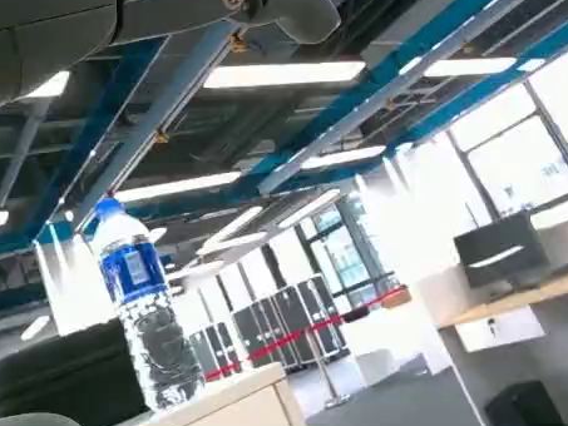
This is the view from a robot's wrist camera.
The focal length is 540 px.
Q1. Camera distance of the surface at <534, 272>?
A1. 239.7 cm

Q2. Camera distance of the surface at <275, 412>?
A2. 50.6 cm

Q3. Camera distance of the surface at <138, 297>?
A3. 52.7 cm

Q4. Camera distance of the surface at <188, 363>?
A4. 50.9 cm

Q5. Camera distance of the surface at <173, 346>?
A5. 51.3 cm

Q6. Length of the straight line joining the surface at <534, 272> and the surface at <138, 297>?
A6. 220.8 cm

